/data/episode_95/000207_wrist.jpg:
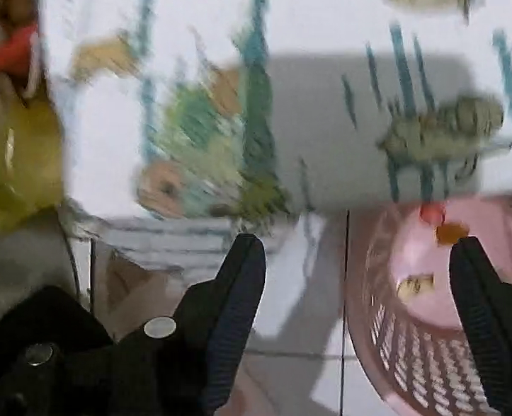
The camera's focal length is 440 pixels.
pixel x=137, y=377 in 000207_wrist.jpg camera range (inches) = 3.0
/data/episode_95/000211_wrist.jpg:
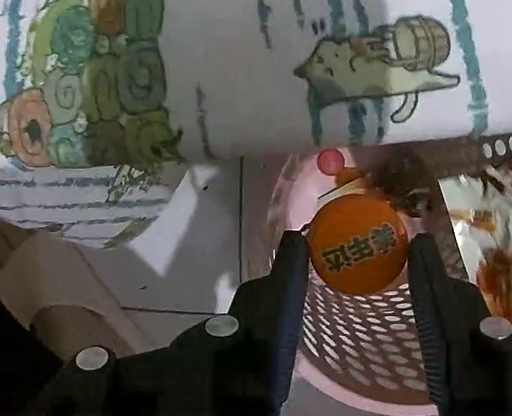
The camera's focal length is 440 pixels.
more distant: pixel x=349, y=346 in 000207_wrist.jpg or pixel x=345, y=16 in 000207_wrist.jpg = pixel x=349, y=346 in 000207_wrist.jpg
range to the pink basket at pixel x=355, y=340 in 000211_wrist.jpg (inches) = 13.7
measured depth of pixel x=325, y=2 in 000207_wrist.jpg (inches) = 6.7
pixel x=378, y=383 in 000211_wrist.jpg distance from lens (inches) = 11.2
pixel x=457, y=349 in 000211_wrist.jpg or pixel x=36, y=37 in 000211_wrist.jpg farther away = pixel x=36, y=37 in 000211_wrist.jpg
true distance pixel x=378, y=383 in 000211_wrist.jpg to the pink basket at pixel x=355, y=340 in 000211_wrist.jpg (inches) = 2.6
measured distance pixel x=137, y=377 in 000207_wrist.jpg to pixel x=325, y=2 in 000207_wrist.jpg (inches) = 6.3
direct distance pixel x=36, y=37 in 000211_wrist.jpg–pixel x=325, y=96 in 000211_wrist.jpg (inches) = 3.9
